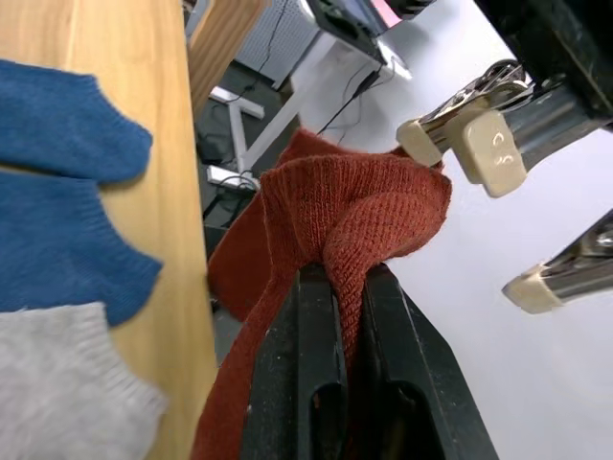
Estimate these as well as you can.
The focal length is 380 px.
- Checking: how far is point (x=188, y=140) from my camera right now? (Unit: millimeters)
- 333 mm.
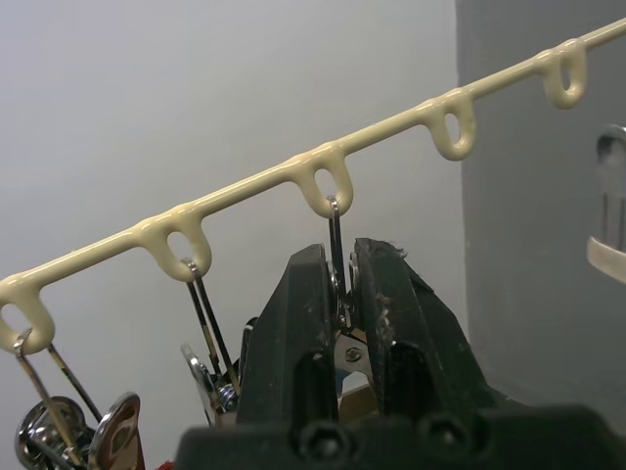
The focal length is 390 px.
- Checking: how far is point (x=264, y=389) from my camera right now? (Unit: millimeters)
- 63 mm.
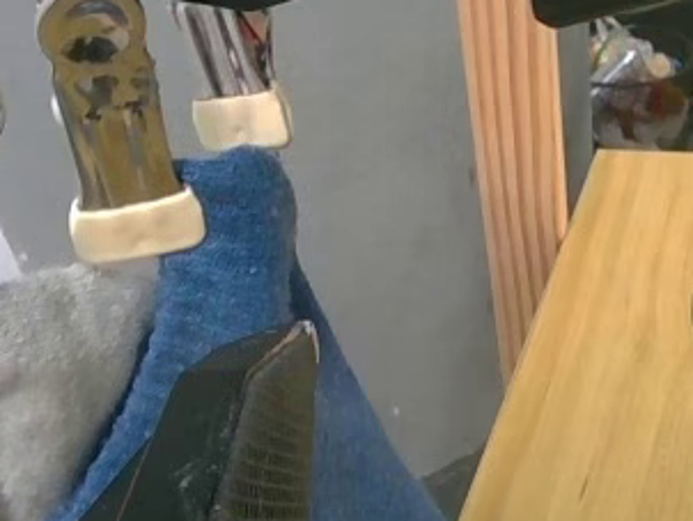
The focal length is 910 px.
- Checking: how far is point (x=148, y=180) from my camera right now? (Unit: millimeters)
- 134 mm.
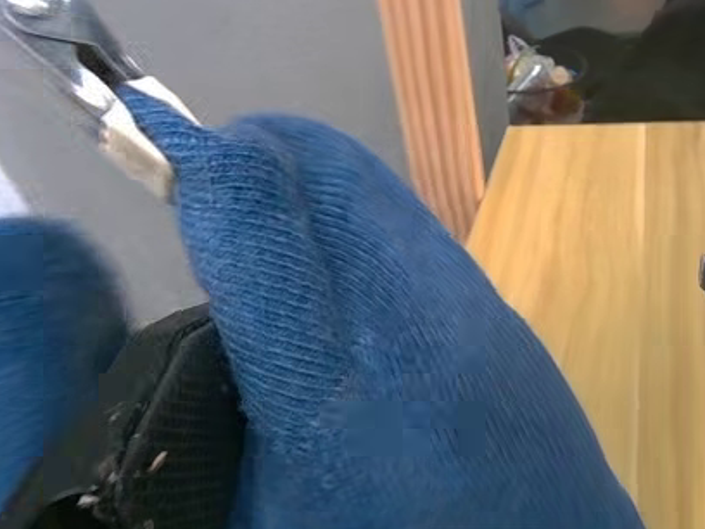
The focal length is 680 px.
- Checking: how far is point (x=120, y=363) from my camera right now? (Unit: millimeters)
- 83 mm.
